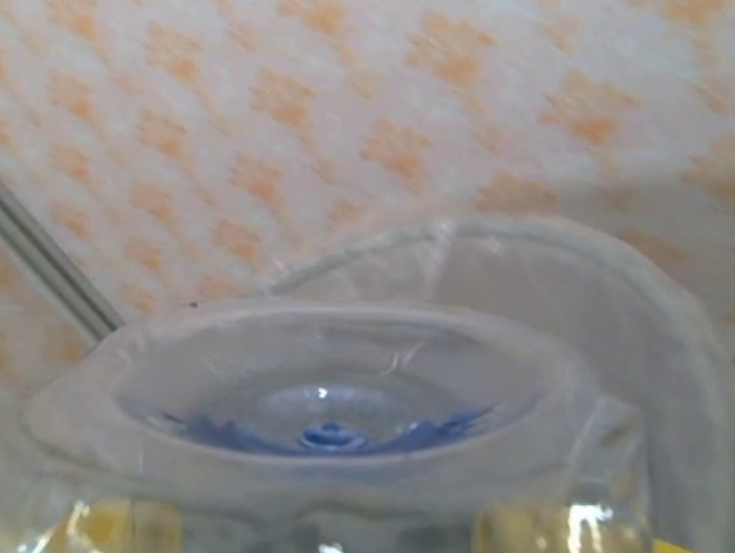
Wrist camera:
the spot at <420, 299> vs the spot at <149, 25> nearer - The spot at <420, 299>.
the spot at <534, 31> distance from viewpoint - 43.7 centimeters.
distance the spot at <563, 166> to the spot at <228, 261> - 35.7 centimeters.
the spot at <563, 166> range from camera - 49.7 centimeters.
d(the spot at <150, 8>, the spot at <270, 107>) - 11.4 centimeters.
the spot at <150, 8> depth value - 53.7 centimeters.
